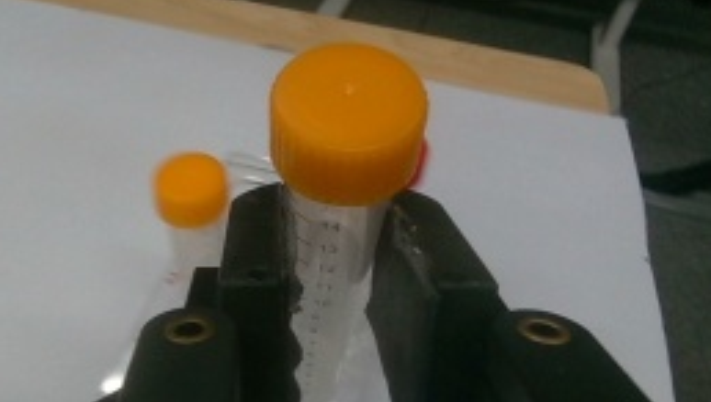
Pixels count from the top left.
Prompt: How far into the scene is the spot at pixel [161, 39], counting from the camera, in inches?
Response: ~16.8 inches

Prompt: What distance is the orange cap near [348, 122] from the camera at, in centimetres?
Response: ~6.1 centimetres

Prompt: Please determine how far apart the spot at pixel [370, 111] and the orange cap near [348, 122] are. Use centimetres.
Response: ~0.3 centimetres

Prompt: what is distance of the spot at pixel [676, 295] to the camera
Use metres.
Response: ~1.165 metres

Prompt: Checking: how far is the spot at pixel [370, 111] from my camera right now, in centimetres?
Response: ~6.3 centimetres

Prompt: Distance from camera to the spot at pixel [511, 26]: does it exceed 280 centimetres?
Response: No

